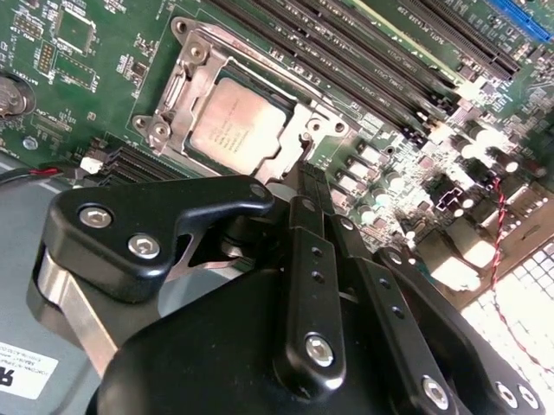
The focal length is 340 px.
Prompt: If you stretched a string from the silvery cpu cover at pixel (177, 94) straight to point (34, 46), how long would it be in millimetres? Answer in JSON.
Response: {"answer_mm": 77}

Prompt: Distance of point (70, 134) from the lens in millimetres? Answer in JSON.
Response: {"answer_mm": 196}

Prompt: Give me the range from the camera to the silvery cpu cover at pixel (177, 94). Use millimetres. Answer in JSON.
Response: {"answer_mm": 175}

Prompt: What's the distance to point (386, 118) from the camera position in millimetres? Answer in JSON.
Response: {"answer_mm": 181}

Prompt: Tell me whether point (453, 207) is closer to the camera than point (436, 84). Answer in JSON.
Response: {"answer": false}

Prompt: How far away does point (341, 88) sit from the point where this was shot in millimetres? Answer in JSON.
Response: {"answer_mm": 175}

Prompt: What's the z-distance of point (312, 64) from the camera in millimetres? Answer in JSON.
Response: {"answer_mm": 169}

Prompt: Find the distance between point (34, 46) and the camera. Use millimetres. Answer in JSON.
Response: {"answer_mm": 173}

